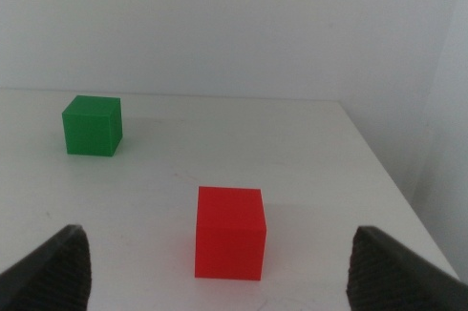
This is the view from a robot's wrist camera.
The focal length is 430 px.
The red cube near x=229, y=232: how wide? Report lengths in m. ~0.049 metres
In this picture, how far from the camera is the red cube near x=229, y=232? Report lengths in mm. ~307 millimetres
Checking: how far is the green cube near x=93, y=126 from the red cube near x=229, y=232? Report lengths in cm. ~22.7 centimetres
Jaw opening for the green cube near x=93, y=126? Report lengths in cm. ~6.5 centimetres
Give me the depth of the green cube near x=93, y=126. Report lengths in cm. ~46.8 centimetres
